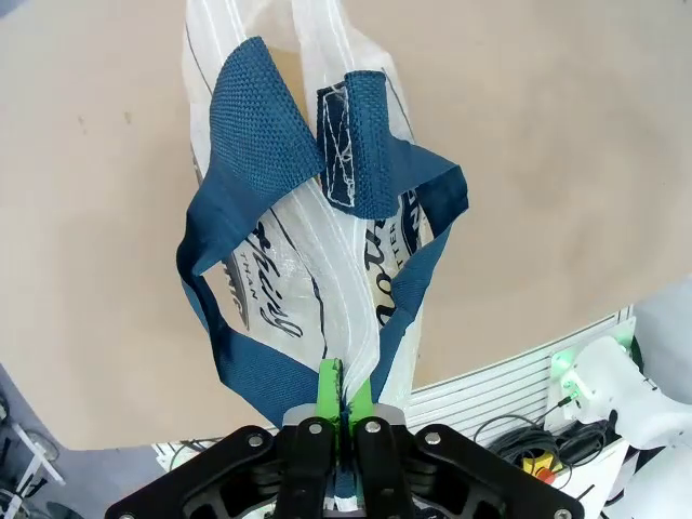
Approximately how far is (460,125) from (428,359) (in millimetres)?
279

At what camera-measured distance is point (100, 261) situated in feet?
1.257

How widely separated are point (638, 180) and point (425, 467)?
19.43 inches

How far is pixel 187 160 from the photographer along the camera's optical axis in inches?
13.85

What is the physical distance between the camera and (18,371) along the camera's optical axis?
0.436 m

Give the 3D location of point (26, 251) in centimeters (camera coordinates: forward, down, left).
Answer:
(36.9, -1.7, 39.4)

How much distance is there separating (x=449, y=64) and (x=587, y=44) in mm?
175

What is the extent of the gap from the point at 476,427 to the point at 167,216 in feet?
1.878

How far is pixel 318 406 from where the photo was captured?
0.114 meters

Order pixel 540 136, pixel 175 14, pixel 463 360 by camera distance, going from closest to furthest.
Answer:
pixel 175 14 < pixel 540 136 < pixel 463 360

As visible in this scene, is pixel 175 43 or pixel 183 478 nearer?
pixel 183 478

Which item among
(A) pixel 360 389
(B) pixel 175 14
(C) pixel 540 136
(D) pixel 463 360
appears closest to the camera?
(A) pixel 360 389

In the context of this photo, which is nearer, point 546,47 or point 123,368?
point 546,47

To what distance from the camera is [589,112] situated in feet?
1.172

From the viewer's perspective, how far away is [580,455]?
626 millimetres

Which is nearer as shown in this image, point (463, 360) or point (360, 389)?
point (360, 389)

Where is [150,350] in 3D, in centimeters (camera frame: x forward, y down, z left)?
(43.3, 10.5, 23.9)

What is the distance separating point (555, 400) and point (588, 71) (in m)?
0.552

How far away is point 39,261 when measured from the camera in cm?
37.5

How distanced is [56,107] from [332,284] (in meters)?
0.397

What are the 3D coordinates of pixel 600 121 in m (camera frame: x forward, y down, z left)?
(0.362, -0.165, -0.293)

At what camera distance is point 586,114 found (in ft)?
1.175

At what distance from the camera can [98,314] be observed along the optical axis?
0.409 meters
